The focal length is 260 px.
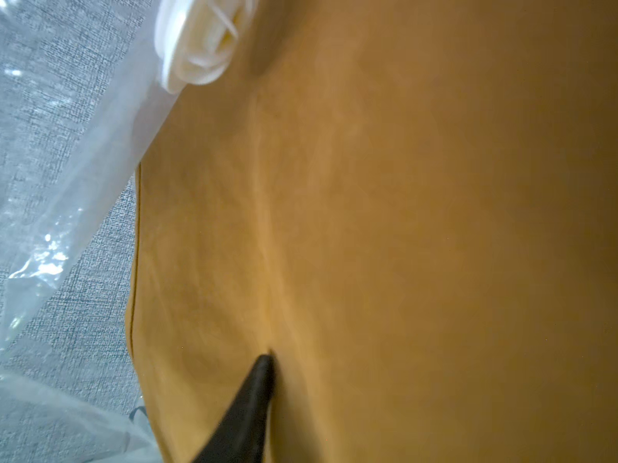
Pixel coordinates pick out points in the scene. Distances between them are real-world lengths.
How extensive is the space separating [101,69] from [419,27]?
1.958ft

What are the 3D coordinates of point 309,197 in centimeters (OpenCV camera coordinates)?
(0.0, -1.0, 7.7)

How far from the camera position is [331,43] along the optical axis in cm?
7.0

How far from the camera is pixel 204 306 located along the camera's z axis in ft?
0.390

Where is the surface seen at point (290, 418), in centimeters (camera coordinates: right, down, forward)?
(-0.5, 5.1, 7.7)

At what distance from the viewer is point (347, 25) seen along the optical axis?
0.066 m

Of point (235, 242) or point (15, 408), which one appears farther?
point (15, 408)

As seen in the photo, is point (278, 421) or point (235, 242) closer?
point (278, 421)

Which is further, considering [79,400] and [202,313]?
[79,400]

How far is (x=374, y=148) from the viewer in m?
0.063

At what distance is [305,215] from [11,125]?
1.926 feet

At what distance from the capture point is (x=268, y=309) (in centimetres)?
9.0

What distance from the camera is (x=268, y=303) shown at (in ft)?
0.297

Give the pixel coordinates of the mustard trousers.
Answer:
(430, 240)

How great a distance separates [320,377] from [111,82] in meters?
0.602

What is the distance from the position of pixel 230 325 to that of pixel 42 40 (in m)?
0.580

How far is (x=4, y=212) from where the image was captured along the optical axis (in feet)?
1.377

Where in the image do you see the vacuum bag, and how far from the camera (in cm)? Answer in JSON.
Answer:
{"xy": [49, 160], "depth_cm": 43.7}

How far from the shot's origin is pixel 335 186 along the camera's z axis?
71 mm
